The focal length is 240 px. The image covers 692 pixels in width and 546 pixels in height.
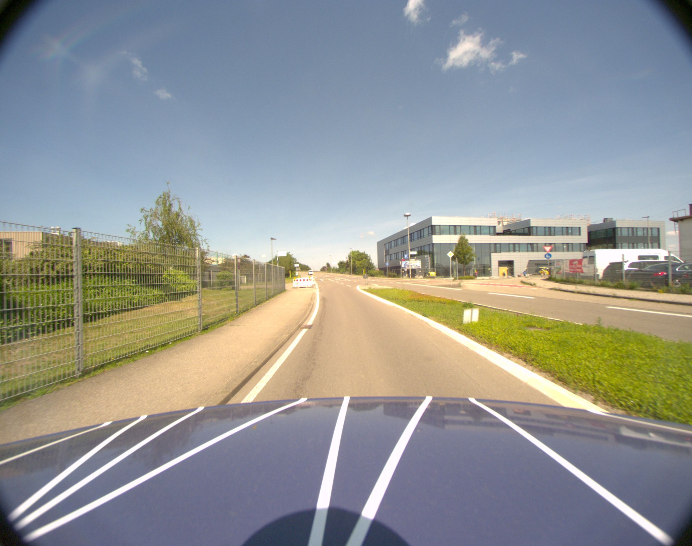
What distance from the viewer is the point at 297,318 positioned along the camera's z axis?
863 centimetres

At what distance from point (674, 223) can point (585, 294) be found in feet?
78.3

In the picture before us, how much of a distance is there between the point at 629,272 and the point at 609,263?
5242mm

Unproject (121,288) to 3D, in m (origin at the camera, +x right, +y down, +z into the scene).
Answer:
(-7.61, 0.42, 8.19)

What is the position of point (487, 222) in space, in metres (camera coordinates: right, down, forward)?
(34.32, -12.95, 59.36)

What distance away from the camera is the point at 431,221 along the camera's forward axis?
57622 millimetres

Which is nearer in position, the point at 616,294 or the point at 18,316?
the point at 18,316

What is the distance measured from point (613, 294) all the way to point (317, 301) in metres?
15.7

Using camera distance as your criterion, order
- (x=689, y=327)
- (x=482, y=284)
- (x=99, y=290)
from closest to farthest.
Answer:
(x=689, y=327), (x=99, y=290), (x=482, y=284)

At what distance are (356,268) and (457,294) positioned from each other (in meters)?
59.9

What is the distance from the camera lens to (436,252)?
57290mm

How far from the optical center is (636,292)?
1269cm

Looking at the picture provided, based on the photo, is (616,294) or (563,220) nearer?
(616,294)

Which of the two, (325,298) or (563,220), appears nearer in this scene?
(325,298)

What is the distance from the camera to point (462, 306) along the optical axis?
9.90 metres

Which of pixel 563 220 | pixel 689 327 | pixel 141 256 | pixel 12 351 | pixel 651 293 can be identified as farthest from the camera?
pixel 563 220

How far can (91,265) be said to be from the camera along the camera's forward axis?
780 cm

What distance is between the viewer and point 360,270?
69.4 meters

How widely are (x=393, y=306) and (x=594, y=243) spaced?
309 feet

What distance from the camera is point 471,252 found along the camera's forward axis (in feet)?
119

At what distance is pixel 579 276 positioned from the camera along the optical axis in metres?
18.1

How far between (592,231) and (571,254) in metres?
18.5

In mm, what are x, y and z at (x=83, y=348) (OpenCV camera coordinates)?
(-5389, 1484, 4962)
